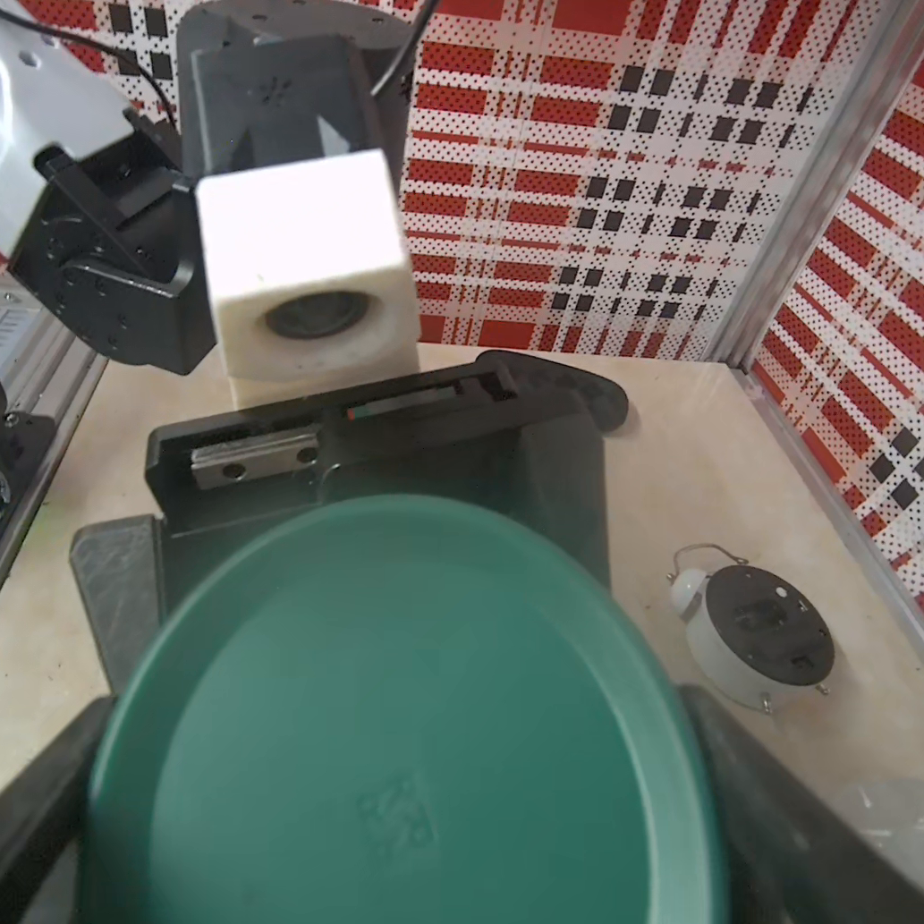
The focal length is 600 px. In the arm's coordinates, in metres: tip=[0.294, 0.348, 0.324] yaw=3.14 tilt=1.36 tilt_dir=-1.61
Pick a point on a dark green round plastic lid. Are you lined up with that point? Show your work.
Dark green round plastic lid: at (428, 672)
Going straight down, the gripper lands at: (393, 747)
Offset right in the picture ≈ 0.000 m
Offset up in the picture ≈ -0.003 m
Picture right, in the arm's axes = (cos(yaw), sin(yaw)) = (cos(3.14), sin(3.14)) = (-1.000, 0.002)
Picture up, in the arm's axes = (-sin(yaw), cos(yaw)) = (-0.002, -1.000)
Move = offset right × picture right + offset up × picture up = 0.000 × (-1.000, 0.002) + (-0.003) × (-0.002, -1.000) = (0.000, 0.003) m
Target = tip + move = (0.294, 0.348) + (0.000, 0.003) = (0.294, 0.351) m
Distance to move = √(0.000² + 0.003²) = 0.003 m
Lined up (within 0.02 m)? 0.003 < 0.02, so yes
